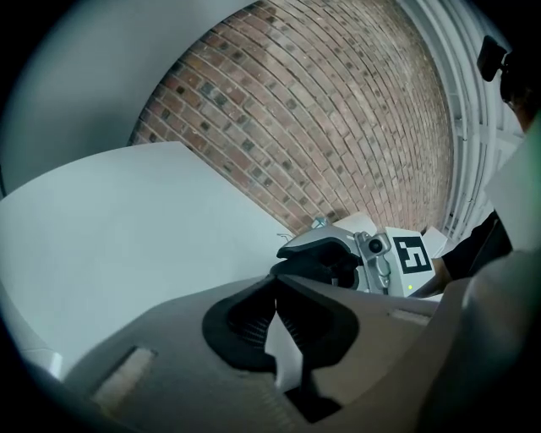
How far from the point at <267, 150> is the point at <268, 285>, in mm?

504 mm

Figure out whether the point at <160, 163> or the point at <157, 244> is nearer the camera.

the point at <157, 244>

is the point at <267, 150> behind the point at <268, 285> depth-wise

yes

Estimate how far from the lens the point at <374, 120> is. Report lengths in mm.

442 mm

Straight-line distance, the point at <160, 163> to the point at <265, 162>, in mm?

375 mm

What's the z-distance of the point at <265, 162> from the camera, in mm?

514 mm

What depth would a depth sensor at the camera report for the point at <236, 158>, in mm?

492 mm

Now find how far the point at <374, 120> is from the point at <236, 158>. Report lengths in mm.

691 mm

